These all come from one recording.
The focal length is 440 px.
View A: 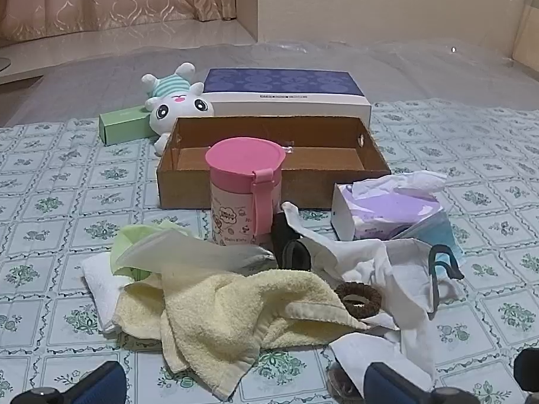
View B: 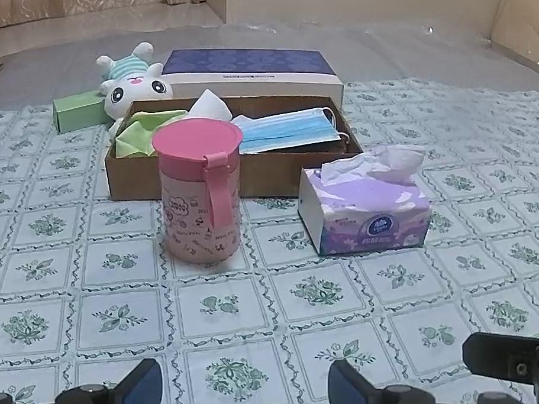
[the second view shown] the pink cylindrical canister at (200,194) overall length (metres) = 0.16
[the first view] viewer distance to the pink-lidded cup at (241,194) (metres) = 0.49
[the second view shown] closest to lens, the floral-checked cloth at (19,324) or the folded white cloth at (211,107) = floral-checked cloth
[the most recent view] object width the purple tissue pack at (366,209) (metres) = 0.15
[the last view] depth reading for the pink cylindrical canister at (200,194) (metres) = 0.43
